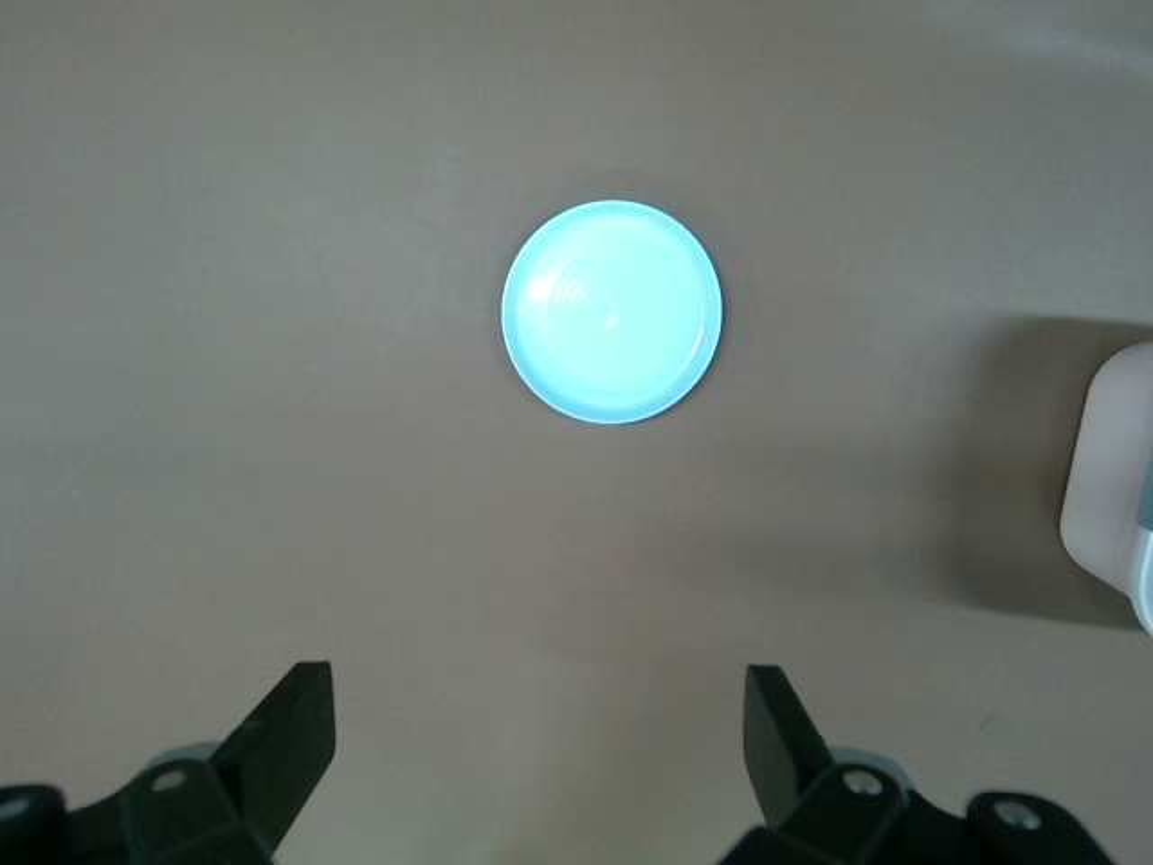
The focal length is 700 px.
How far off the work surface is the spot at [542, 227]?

1.7 cm

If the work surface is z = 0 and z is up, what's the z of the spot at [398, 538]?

0.0 cm

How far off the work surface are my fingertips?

46.1 cm

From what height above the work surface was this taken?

61.4 cm

